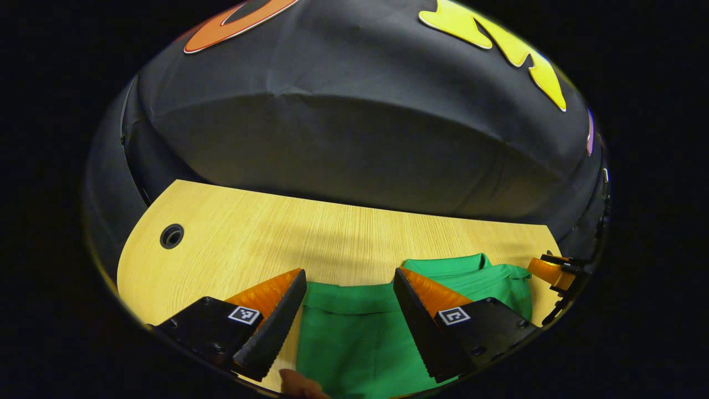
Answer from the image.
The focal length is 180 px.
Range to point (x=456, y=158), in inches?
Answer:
Roughly 7.9 inches
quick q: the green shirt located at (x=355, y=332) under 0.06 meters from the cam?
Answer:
No
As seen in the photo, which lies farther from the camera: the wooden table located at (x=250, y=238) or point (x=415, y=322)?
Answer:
The wooden table located at (x=250, y=238)
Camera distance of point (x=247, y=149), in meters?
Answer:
Roughly 0.211 meters
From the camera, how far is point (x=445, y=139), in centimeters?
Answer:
Roughly 18.3 centimeters
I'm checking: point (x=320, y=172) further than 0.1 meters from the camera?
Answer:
Yes
